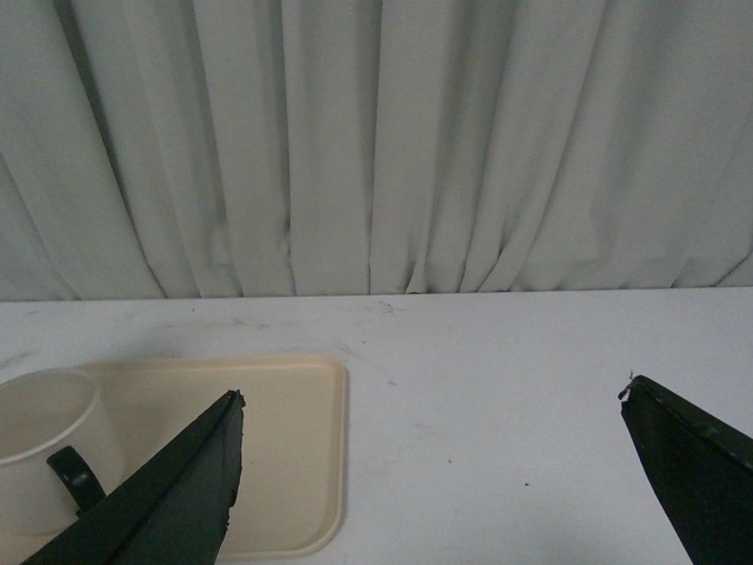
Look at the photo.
From the wrist cam's point of view, where is the plate at pixel [271, 434] relative to the gripper's aim, horizontally and vertically? Round it. Write numbers in words.
left eleven centimetres; down twenty-six centimetres
In the gripper's frame of reference, is the mug at pixel [46, 425] up or down from the jaws' axis, and how much? Round it. Write numbers in words.
down twenty-three centimetres
How far must you still advance to be level with the plate at pixel [271, 434]? Round it. Write numbers in words.
twenty-three centimetres
How much do the fingers need to go left or right to get in line with the mug at pixel [46, 425]? Round it. Write numbers in words.
left twenty-nine centimetres
